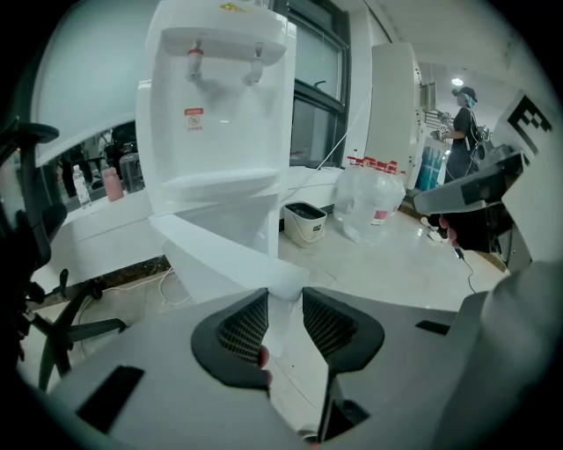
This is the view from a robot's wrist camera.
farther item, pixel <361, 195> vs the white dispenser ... pixel <361, 195>
